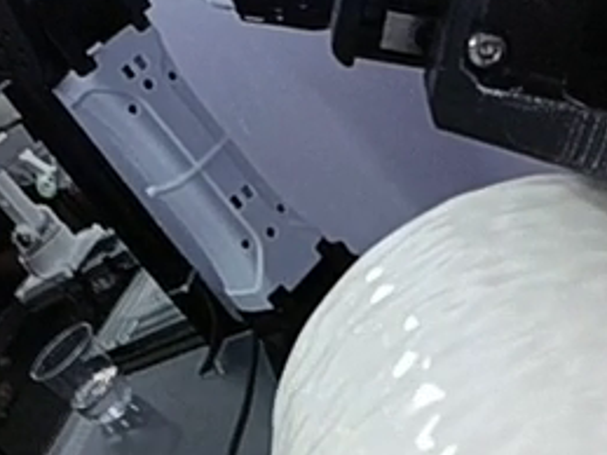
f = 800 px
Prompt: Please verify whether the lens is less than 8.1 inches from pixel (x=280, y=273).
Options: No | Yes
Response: No

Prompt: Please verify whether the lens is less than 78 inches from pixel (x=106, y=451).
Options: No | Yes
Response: Yes

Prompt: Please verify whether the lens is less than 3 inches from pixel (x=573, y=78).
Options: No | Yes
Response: No

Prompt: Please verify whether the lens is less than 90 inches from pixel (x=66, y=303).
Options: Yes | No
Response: Yes

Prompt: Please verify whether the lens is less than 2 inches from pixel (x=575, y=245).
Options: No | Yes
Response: No

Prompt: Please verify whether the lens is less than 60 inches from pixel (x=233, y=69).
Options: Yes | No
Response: Yes

